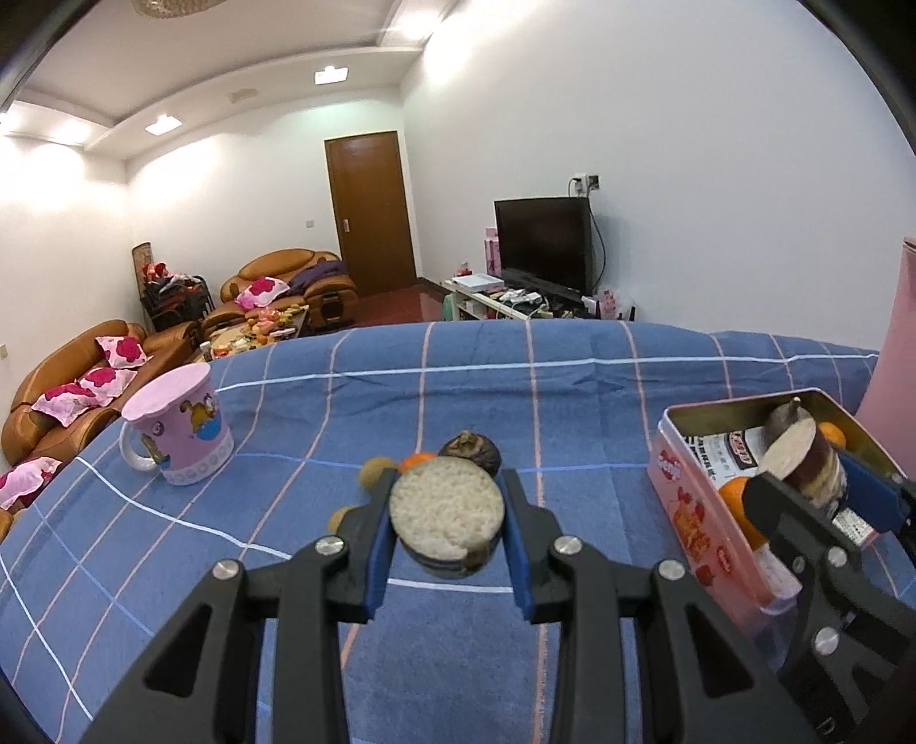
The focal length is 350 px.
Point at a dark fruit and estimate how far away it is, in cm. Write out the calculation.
Location: (469, 445)
Opposite edges: (450, 440), (501, 461)
Size in the image = √((501 - 450)² + (461 - 440)²) = 55 px
True size ≈ 3.7 cm
Distance = focal length · true size / size in the image = 350 · 3.7 / 55 = 23.5 cm
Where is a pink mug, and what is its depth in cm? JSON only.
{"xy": [176, 416], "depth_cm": 22.3}
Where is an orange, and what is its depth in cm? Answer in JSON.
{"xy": [733, 489], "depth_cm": 14.1}
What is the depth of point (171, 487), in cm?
24.0
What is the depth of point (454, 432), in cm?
26.8
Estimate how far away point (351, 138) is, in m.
3.286
